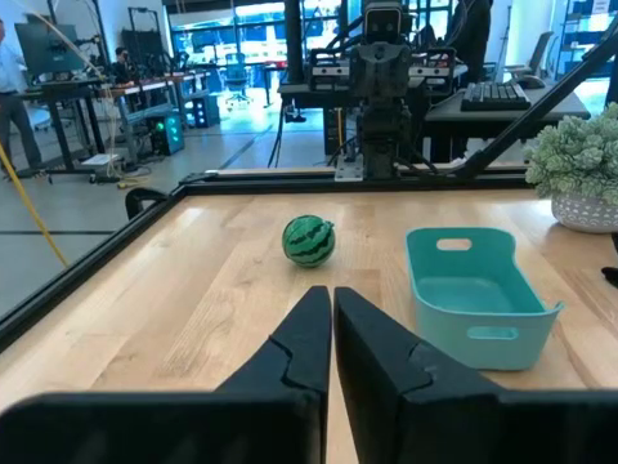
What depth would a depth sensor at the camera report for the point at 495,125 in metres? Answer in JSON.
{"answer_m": 1.0}
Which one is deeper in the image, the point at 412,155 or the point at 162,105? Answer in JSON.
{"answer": "point at 162,105"}
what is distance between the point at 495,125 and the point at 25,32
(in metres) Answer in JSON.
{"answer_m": 4.1}
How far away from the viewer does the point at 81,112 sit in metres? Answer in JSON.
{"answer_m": 4.4}
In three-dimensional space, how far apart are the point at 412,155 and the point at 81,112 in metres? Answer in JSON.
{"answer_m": 4.6}
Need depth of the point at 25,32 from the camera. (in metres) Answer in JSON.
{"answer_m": 3.5}
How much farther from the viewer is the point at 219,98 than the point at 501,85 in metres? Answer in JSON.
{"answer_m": 3.7}
